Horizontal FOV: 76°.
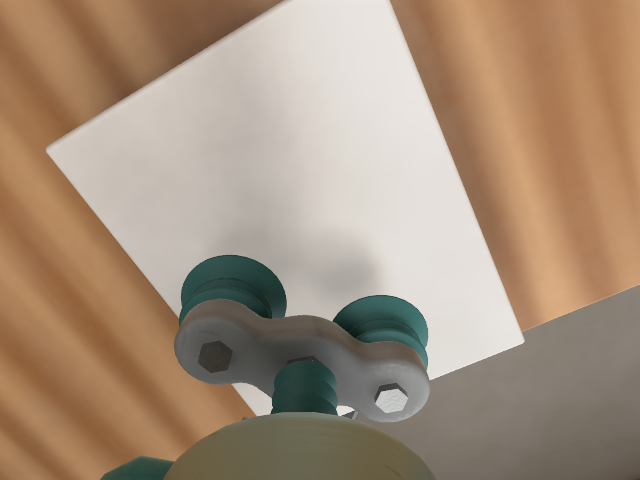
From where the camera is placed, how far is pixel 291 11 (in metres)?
0.14

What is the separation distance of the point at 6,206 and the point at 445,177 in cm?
22.5

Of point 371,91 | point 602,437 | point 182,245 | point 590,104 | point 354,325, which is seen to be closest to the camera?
point 354,325

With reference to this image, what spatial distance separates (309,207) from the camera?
16.8 cm

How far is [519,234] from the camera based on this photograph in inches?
9.01

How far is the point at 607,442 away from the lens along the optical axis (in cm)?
148.9

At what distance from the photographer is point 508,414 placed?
4.688 feet

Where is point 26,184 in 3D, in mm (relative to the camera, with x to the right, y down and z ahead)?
(-154, -29, 214)

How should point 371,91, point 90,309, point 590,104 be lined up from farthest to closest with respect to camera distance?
point 90,309
point 590,104
point 371,91

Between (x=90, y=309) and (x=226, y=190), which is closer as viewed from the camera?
(x=226, y=190)

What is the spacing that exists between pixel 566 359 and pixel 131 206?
59.77 inches

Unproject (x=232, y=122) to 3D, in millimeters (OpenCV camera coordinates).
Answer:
(-33, -44, 155)

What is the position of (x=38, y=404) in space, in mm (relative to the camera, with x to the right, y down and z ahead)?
(-189, 111, 275)

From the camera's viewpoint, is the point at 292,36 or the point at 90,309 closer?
the point at 292,36

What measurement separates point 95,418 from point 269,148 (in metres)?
0.24

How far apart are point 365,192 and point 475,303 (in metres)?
0.07

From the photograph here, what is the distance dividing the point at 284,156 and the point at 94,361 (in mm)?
198

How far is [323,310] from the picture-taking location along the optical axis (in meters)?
0.19

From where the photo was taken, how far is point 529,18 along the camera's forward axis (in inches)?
7.33

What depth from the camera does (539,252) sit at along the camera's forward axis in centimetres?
23.3

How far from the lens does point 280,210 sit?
0.17m

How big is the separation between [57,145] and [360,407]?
146 mm

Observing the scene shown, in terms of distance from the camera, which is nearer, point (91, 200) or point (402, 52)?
point (402, 52)
